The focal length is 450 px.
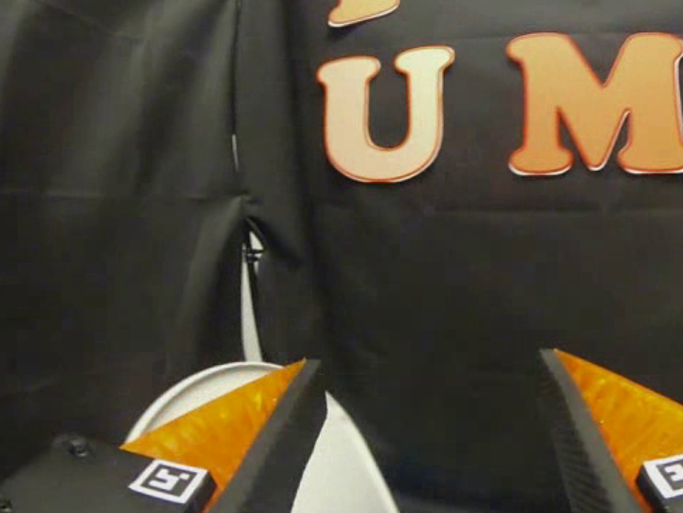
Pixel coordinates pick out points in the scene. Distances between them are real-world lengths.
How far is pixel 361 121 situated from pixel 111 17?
66.9 cm

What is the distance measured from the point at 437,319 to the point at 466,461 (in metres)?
0.503

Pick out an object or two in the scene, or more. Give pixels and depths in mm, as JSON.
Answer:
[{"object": "black cloth wall", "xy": [590, 286], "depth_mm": 796}]

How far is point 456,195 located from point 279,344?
76.1 cm

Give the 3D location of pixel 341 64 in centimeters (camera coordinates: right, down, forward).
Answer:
(-1.4, -52.0, 99.7)

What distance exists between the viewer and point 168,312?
107.8 centimetres

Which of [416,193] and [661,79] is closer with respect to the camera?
[661,79]

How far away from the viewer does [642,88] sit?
0.652 meters

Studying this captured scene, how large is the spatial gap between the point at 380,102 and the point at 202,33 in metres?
0.543

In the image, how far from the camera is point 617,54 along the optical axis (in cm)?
66.3

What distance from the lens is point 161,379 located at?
1.068 m

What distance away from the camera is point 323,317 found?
4.173ft

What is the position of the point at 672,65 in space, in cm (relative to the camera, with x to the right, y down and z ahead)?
(61.2, -38.8, 60.6)

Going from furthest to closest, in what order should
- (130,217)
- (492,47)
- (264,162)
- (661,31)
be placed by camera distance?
(264,162)
(130,217)
(492,47)
(661,31)

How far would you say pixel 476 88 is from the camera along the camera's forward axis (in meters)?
0.838

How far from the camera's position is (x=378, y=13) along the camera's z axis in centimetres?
91.9

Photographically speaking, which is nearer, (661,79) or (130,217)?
(661,79)

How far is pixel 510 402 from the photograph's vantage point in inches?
37.85
